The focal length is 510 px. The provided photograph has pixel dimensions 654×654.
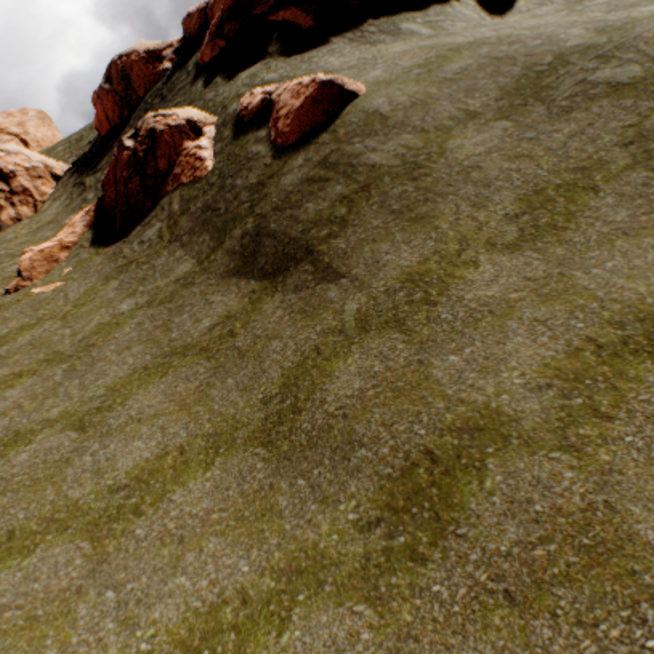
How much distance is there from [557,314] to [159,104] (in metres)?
23.8

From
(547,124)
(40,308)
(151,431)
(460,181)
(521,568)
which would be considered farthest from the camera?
(40,308)

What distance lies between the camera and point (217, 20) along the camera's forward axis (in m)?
23.2

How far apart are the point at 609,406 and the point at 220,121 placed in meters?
16.4

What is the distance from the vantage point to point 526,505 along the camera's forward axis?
20.4 ft

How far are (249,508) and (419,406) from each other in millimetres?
2939

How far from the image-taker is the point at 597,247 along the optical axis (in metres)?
9.60

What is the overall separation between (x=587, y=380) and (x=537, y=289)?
2106mm

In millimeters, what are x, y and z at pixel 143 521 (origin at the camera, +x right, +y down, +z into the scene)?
(-2846, 3005, 7618)

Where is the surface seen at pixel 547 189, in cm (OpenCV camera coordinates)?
(440, -278, 1099)

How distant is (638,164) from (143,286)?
40.3 ft

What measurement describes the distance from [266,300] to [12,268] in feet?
50.7

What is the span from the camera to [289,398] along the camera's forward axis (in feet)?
29.2

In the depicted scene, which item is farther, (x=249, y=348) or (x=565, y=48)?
(x=565, y=48)

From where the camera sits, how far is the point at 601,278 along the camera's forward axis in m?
8.93

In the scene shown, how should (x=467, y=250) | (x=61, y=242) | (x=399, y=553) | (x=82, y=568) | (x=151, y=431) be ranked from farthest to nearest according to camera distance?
(x=61, y=242) → (x=467, y=250) → (x=151, y=431) → (x=82, y=568) → (x=399, y=553)

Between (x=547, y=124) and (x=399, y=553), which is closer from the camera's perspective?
(x=399, y=553)

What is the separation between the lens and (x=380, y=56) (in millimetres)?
17840

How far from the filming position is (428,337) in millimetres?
8781

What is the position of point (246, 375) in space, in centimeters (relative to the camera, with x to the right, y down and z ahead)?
(-162, 96, 994)

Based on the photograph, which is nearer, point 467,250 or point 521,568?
point 521,568

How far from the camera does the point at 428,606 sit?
5757 millimetres

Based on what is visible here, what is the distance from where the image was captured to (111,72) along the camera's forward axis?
30.0 m
